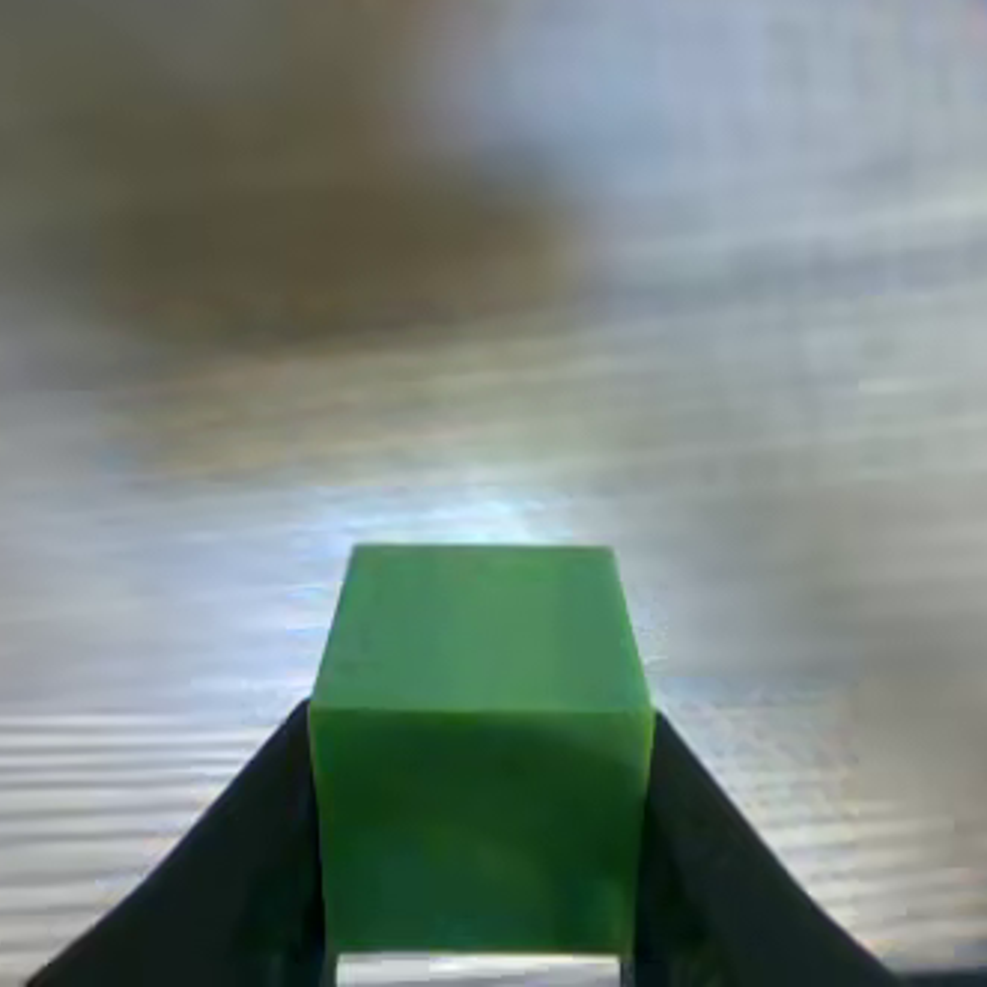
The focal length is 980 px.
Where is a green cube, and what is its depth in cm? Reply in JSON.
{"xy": [481, 699], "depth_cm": 7.7}
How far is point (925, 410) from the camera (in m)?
0.21
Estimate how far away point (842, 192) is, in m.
0.20
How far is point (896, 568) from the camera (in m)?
0.22
